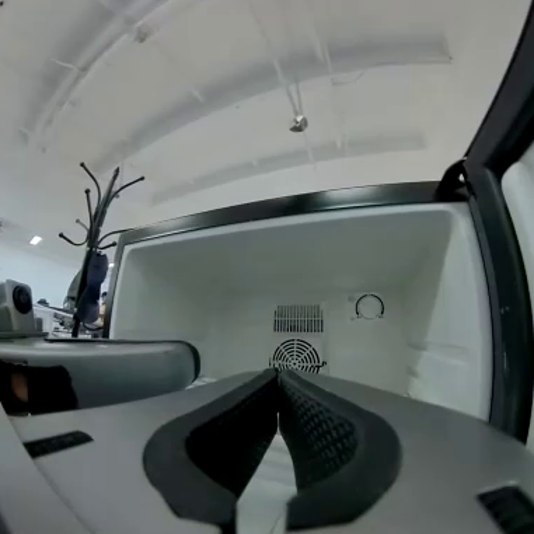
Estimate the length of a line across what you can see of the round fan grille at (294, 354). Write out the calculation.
True span ≈ 7.5 cm
Edge pixels: (275, 351), (320, 358)
Span in the image = √((320 - 275)² + (358 - 351)²) = 46 px
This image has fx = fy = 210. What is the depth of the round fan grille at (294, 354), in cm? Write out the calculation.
Distance = focal length × true span / span in the image = 210 × 7.5 / 46 = 34.2 cm
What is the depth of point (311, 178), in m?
3.735
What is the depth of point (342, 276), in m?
0.288
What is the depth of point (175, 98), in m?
2.338
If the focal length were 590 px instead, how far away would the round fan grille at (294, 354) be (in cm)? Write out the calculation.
Distance = focal length × true span / span in the image = 590 × 7.5 / 46 = 96.2 cm
